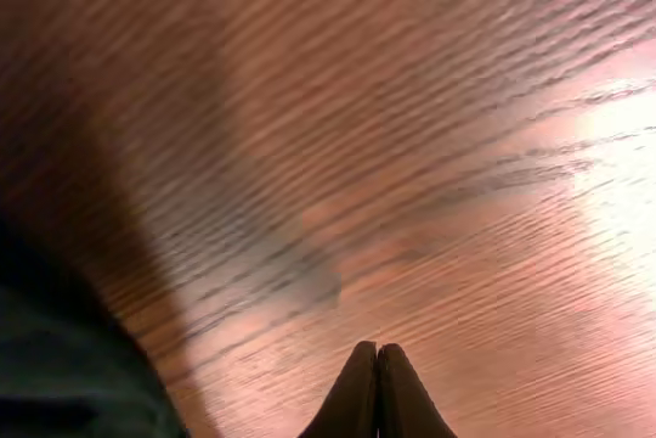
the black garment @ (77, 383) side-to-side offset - 9 centimetres to the left.
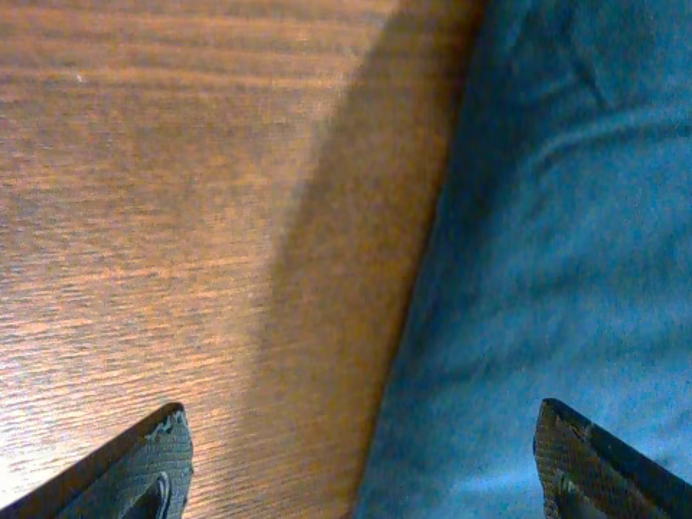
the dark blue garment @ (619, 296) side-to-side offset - 10 centimetres to the right.
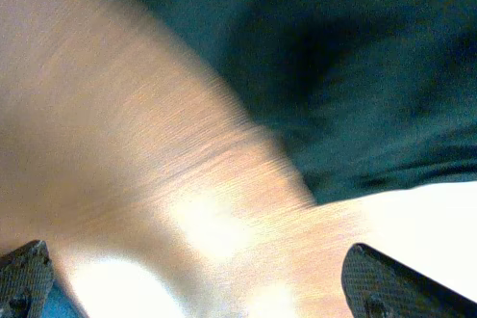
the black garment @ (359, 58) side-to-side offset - 12 centimetres to the right.
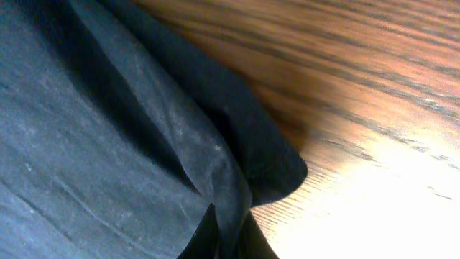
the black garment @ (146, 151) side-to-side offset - 4 centimetres to the left.
